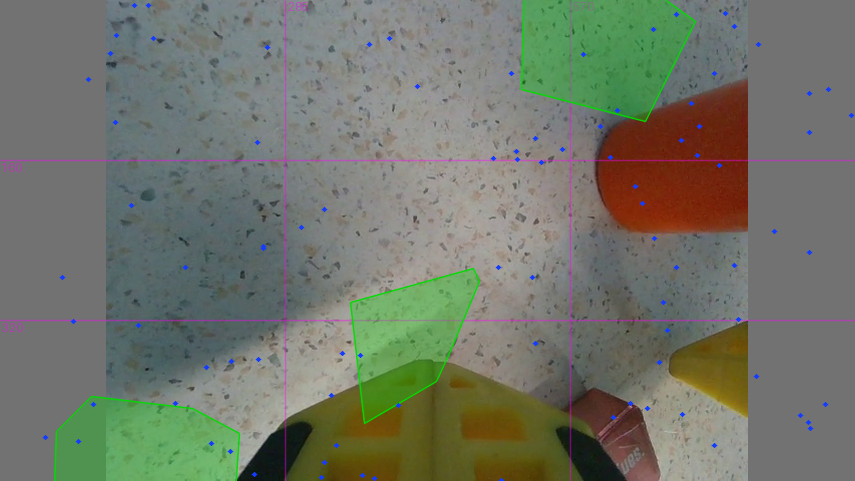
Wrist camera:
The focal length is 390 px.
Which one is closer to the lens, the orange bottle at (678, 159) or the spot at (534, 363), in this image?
The orange bottle at (678, 159) is nearer the lens.
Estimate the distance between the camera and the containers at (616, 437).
About 5.8in.
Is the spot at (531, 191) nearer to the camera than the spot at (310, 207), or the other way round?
The spot at (310, 207) is the nearer one.
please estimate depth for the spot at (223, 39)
It's about 4.3in away.
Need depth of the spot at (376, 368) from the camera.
That's 5.1in.
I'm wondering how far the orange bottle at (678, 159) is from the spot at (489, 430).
I'd say 4.7in.
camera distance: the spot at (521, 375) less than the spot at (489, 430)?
No.
